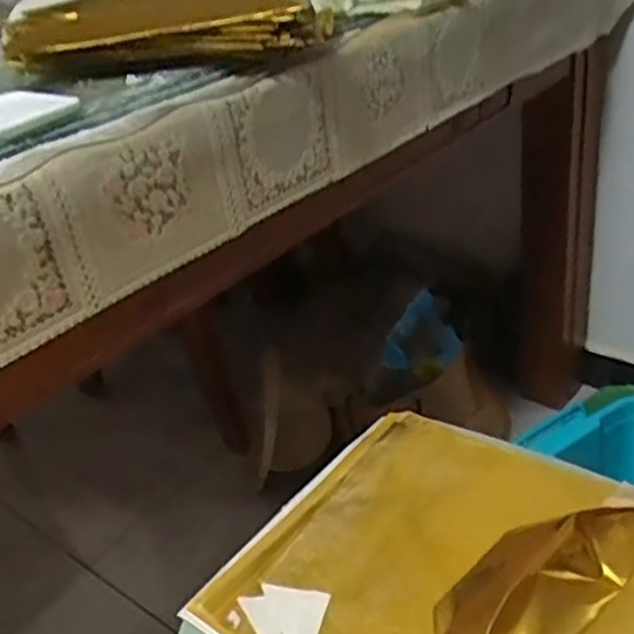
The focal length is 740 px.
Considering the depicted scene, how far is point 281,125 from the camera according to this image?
1.911 feet

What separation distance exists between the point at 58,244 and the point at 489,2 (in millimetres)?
505

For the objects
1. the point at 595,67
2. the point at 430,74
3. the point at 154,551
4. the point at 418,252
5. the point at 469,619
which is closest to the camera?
the point at 469,619

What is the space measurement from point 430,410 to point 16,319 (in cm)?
75.4

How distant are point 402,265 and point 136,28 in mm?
998

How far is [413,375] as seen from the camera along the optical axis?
3.731ft

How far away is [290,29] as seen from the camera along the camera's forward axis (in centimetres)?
54.6

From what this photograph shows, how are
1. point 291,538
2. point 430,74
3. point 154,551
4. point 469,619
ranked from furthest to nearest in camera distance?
point 154,551
point 430,74
point 291,538
point 469,619

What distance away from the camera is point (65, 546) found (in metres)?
1.55

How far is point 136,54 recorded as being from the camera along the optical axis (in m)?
0.59

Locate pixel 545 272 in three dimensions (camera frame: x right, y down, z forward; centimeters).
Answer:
(41.6, -8.1, 131.5)

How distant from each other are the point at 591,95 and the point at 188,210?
788 millimetres

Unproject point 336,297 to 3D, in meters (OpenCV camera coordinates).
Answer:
(0.045, -0.042, 1.602)

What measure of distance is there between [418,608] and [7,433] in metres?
1.26

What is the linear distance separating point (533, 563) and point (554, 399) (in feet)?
3.40

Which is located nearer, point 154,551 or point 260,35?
point 260,35

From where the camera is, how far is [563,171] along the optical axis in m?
1.14

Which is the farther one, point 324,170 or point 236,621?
point 324,170

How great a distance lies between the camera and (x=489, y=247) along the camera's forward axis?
4.431 feet

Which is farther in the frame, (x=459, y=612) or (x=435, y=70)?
(x=435, y=70)

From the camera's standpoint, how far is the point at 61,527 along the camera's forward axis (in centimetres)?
155.9

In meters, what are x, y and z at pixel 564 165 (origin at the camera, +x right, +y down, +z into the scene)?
(0.386, -0.235, 1.131)

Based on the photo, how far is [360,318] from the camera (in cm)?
159.7
